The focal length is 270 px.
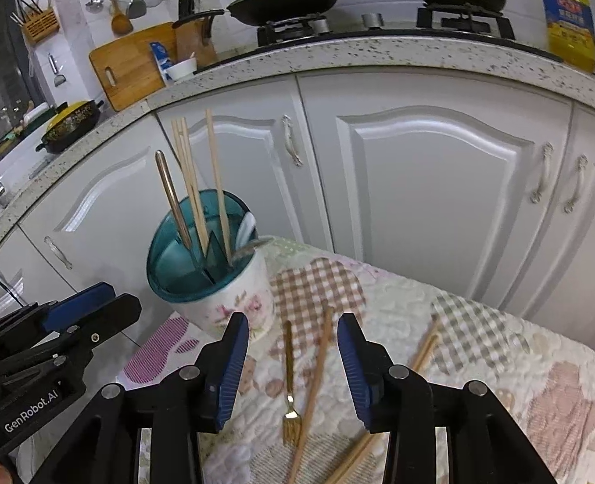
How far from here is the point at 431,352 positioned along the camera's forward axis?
23.3 cm

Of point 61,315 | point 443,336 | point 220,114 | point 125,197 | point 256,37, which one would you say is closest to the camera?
point 61,315

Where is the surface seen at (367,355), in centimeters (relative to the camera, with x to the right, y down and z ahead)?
(2.5, 4.0, 8.9)

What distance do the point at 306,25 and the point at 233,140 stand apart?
0.402m

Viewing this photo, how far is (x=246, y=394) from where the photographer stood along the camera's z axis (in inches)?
9.73

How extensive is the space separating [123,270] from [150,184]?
9.98 inches

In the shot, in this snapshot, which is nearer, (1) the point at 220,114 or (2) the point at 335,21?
(1) the point at 220,114

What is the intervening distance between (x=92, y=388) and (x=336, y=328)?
30.66 inches

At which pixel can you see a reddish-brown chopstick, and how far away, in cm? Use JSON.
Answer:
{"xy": [313, 392], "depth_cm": 23.4}

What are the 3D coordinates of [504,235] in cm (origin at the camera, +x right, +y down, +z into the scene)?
(37.9, -1.6, 38.8)

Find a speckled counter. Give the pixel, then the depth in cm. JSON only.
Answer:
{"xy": [374, 52], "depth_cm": 28.7}

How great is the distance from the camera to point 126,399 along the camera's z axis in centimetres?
6.3

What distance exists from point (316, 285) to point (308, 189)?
0.283m

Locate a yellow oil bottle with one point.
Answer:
(567,20)

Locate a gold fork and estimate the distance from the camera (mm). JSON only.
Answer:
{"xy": [289, 384], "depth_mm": 246}

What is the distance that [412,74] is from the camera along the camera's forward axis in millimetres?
302

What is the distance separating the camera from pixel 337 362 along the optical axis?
0.839ft

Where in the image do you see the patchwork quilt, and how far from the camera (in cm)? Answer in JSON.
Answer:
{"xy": [483, 336], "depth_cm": 22.6}

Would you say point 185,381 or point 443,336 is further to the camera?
point 443,336

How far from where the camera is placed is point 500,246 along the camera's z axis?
406 millimetres

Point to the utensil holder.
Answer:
(216, 275)

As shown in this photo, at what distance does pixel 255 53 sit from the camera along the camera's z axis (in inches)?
19.45

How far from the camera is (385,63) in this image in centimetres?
29.1
